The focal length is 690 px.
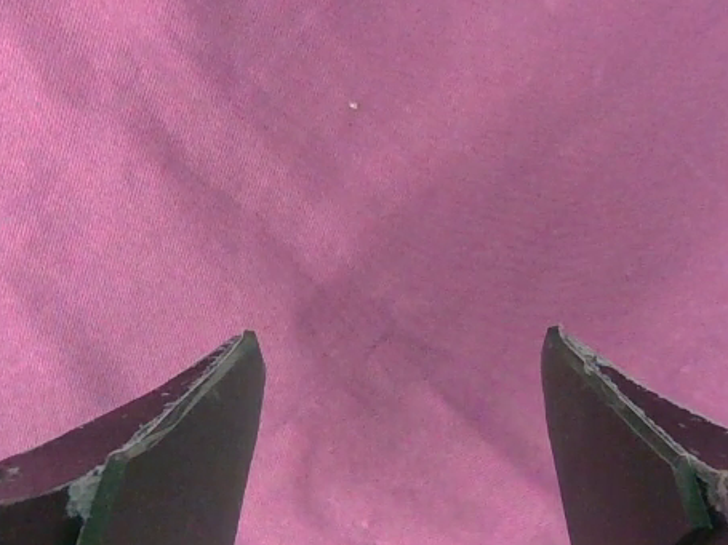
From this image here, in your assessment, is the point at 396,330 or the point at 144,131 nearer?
the point at 144,131

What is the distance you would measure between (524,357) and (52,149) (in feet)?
0.432

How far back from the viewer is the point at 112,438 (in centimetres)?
9.2

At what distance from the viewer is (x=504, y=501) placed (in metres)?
0.204

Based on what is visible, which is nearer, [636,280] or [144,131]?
[144,131]

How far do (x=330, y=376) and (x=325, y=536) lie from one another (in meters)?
0.049

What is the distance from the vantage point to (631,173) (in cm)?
18.6

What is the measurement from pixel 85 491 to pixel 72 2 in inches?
4.81

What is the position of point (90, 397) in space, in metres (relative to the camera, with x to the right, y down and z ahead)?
(-0.068, 0.031, 0.177)

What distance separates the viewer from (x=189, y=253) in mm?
172

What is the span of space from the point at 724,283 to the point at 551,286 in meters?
0.056

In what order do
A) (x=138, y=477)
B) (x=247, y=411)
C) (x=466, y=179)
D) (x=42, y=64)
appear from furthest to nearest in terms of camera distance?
1. (x=466, y=179)
2. (x=42, y=64)
3. (x=247, y=411)
4. (x=138, y=477)

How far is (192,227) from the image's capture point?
17.1 cm

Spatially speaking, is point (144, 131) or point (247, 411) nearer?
point (247, 411)

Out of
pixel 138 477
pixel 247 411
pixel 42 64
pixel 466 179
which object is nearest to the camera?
pixel 138 477

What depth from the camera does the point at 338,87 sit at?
16.8 centimetres

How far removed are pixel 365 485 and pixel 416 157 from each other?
0.303ft

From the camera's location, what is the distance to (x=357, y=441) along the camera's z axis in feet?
0.630

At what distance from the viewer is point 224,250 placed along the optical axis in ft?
0.570

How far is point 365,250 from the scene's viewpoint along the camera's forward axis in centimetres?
17.9

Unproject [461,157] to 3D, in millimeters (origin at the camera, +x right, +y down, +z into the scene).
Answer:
(25, -30, 177)

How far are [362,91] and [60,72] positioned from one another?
0.069 m

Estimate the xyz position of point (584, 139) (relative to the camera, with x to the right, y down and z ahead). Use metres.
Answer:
(0.059, -0.036, 0.182)
